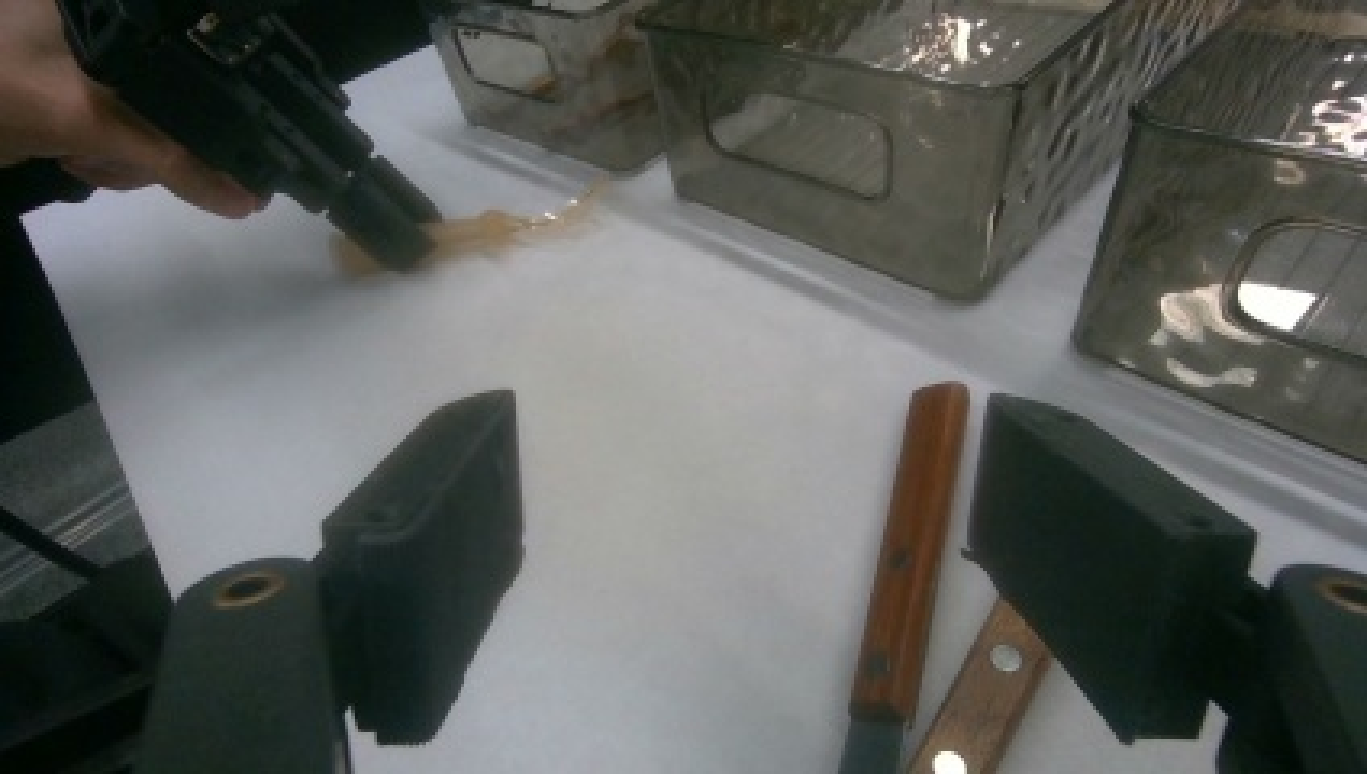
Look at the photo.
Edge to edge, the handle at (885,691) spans 1.4 centimetres.
